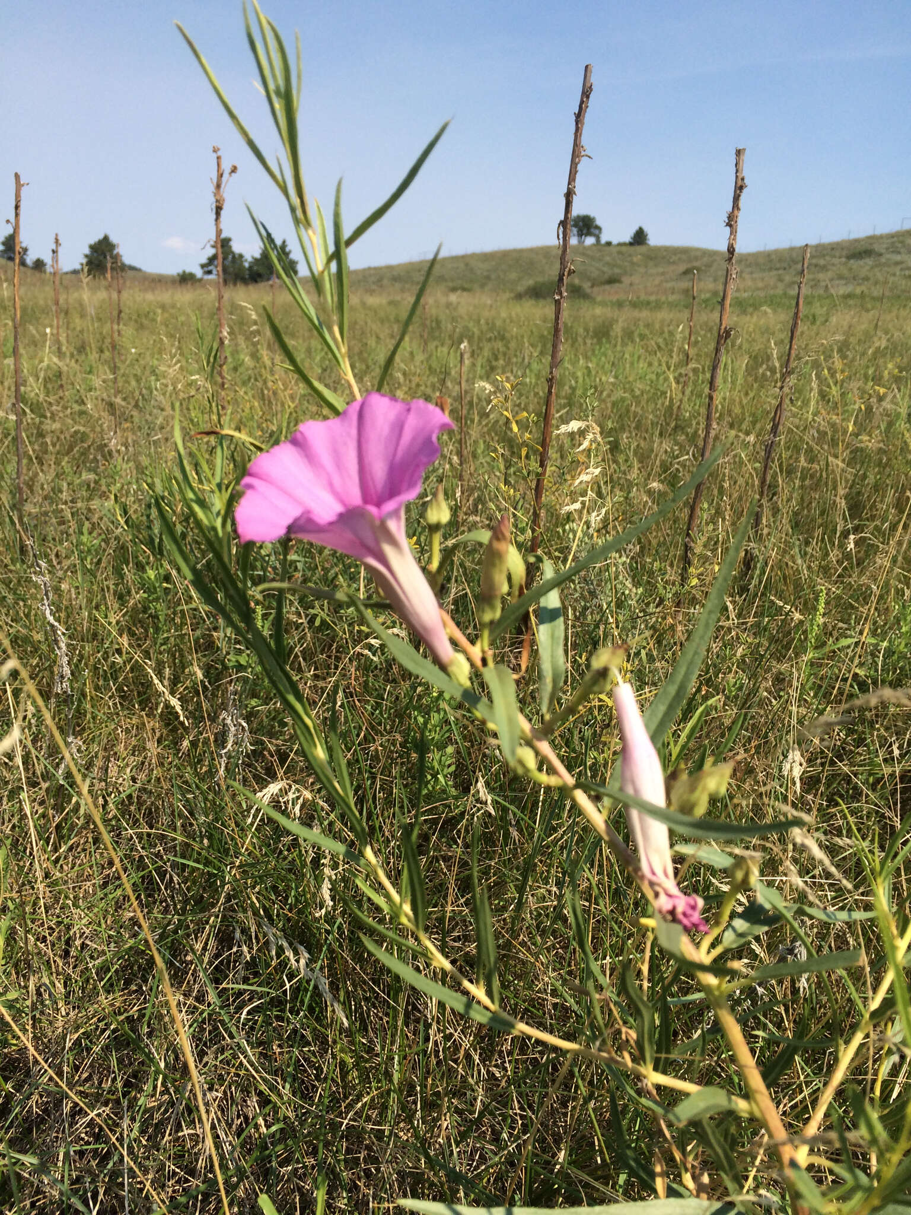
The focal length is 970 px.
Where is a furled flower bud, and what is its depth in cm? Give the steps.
Location: (643, 823)
Endpoints: (618, 681), (684, 927)
Size in the image = sqrt((684 - 618)^2 + (927 - 681)^2) = 255 px
True size ≈ 6.6 cm
Depth = focal length * true size / size in the image = 970 * 6.6 / 255 = 25.1 cm
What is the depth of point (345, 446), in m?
0.26
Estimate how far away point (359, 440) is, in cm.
25.6
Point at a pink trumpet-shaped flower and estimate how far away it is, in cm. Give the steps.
Location: (353, 497)
Endpoints: (308, 422), (451, 660)
Size in the image = sqrt((451 - 308)^2 + (660 - 422)^2) = 278 px
True size ≈ 7.2 cm
Depth = focal length * true size / size in the image = 970 * 7.2 / 278 = 25.1 cm
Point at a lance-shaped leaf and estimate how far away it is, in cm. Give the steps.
Location: (550, 644)
Endpoints: (545, 558), (549, 713)
Size in the image = sqrt((549 - 545)^2 + (713 - 558)^2) = 155 px
True size ≈ 4.6 cm
Depth = focal length * true size / size in the image = 970 * 4.6 / 155 = 28.8 cm
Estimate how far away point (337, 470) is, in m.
0.26
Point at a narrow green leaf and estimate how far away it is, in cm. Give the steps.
Location: (602, 549)
Endpoints: (491, 632), (722, 454)
Size in the image = sqrt((722 - 491)^2 + (632 - 454)^2) = 292 px
True size ≈ 7.5 cm
Depth = focal length * true size / size in the image = 970 * 7.5 / 292 = 24.9 cm
